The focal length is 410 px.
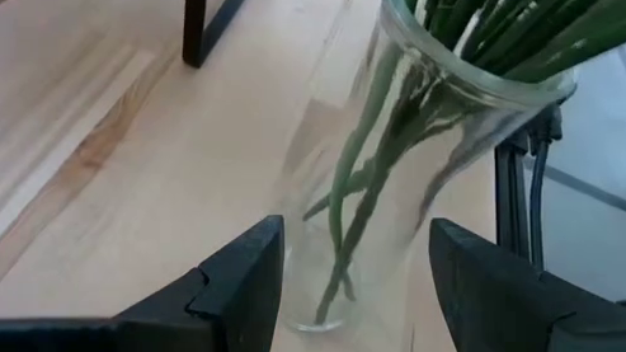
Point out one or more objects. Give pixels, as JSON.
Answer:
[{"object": "clear glass vase", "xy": [424, 126]}]

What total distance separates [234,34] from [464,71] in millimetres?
232

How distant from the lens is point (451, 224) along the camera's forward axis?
101 mm

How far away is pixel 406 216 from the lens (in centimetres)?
12.3

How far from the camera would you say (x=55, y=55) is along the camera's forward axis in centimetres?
22.6

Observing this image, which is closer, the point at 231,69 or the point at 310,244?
the point at 310,244

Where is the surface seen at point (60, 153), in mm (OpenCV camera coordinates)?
(-119, -11, 196)

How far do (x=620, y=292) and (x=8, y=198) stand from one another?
1.689m

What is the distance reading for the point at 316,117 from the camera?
0.256m

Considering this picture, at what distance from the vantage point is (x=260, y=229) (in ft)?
0.314

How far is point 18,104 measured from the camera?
20.4cm

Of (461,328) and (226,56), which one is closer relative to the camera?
(461,328)

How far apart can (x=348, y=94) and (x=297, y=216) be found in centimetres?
10.4

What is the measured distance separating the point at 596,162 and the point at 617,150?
0.194 m

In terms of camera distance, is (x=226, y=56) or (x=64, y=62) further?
(x=226, y=56)

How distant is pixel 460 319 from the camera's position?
0.287 ft

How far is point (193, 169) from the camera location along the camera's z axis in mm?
212

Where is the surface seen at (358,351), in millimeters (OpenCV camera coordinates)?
(21, 78, 185)
